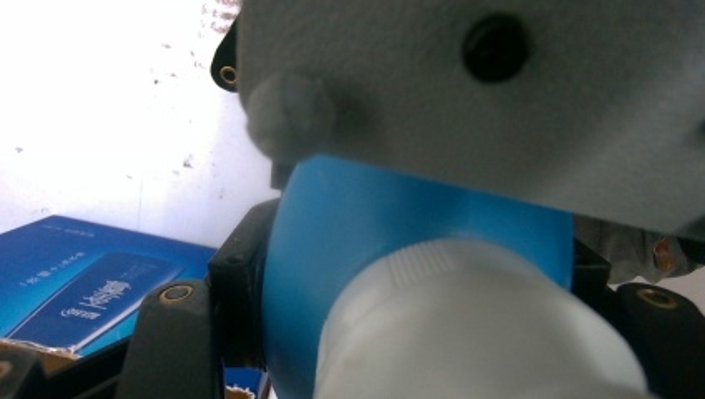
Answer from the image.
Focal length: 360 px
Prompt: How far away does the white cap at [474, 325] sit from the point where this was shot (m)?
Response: 0.050 m

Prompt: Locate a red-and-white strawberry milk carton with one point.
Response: no red-and-white strawberry milk carton visible

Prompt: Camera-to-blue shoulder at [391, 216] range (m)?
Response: 0.073 m

